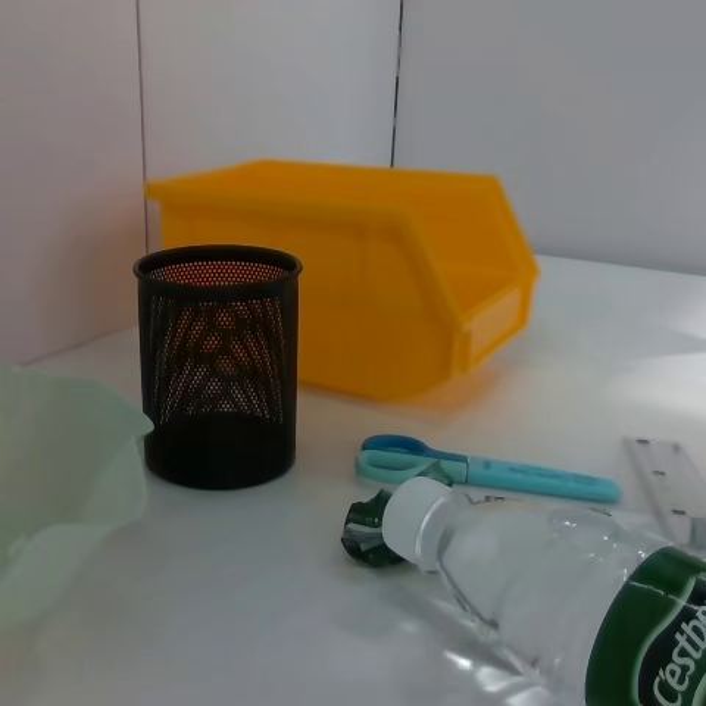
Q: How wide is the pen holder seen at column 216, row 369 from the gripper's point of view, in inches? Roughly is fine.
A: 3 in
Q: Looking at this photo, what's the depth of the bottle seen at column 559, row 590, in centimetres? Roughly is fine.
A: 27 cm
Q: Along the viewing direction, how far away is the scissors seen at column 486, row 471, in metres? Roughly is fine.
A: 0.43 m
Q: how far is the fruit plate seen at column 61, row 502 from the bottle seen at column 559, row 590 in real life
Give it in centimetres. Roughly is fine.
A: 23 cm
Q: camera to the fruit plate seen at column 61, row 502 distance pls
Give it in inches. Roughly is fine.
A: 16 in
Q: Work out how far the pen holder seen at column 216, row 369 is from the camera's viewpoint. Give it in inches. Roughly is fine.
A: 16 in
